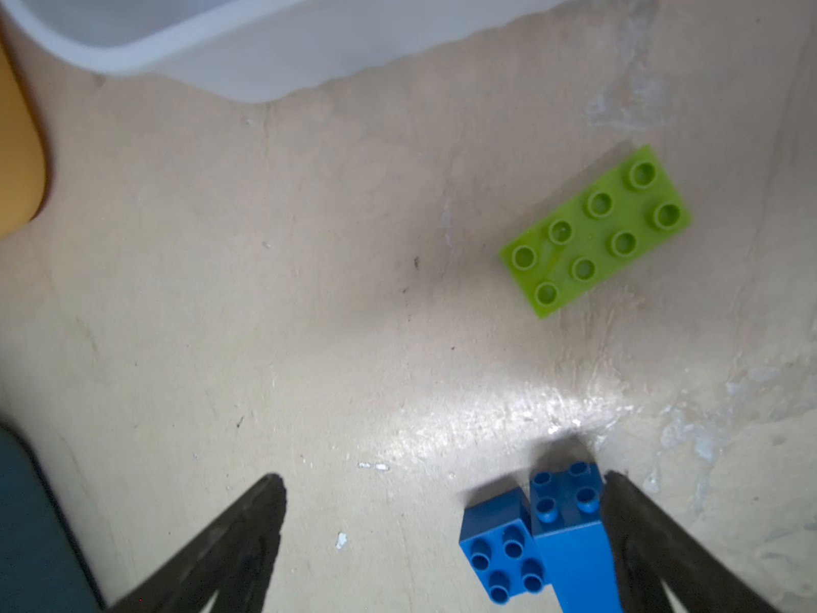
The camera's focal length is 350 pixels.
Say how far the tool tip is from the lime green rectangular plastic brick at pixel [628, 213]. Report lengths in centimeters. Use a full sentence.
From the end effector fingertips to the lime green rectangular plastic brick at pixel [628, 213] it is 11.2cm.
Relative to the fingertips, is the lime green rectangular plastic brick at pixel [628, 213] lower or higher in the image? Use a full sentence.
The lime green rectangular plastic brick at pixel [628, 213] is higher in the image.
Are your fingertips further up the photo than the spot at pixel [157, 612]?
Yes.
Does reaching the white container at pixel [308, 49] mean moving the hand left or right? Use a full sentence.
To grasp the white container at pixel [308, 49], the jaws have to slide left.
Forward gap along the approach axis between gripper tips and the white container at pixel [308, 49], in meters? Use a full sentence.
Measured along the approach axis, the fingertips are short of the white container at pixel [308, 49] by 0.079m.
